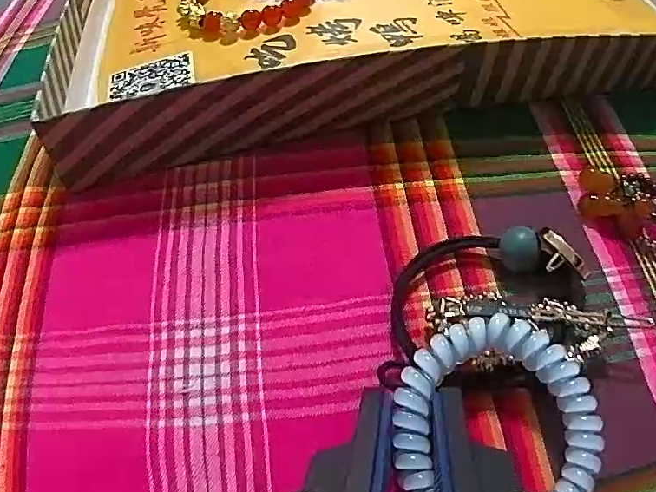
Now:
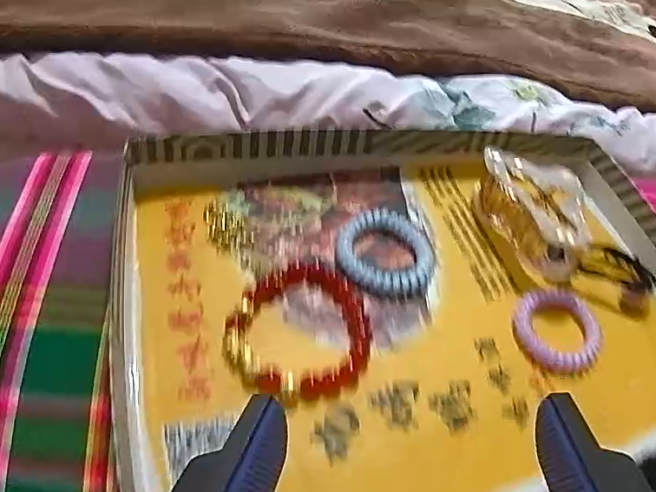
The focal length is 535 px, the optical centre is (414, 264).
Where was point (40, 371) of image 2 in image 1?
[15, 74]
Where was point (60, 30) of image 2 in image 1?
out of view
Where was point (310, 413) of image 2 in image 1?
[248, 41]
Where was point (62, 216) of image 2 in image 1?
out of view
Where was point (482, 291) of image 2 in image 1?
out of view
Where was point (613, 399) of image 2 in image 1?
hidden
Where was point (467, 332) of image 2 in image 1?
out of view
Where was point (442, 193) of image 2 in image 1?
out of view
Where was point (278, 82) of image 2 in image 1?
out of view
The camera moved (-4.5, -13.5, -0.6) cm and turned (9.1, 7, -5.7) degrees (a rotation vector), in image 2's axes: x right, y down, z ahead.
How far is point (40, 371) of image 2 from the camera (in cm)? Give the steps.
Same point in image 1: (15, 74)
Lens distortion: too large to triangulate
Depth ≈ 19.6 cm
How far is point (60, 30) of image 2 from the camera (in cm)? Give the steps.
Same point in image 1: out of view, so can't triangulate
Depth ≈ 42.1 cm
